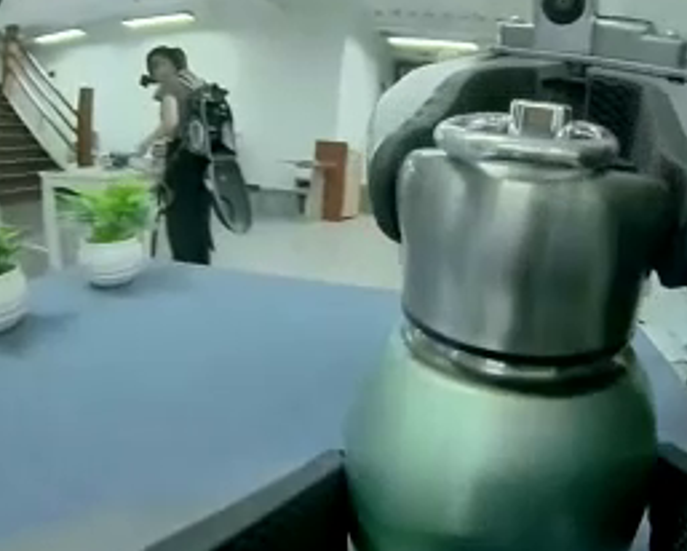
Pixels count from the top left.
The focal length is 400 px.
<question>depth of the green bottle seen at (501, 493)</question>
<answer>6.8 cm.</answer>
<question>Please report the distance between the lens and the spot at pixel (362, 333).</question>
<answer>31.9 cm.</answer>
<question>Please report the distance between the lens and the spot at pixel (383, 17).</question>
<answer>471.8 cm.</answer>
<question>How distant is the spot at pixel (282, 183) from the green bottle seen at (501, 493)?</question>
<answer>543.6 cm.</answer>
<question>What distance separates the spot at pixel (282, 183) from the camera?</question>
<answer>530.2 cm.</answer>
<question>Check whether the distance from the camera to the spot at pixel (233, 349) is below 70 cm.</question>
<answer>Yes.</answer>
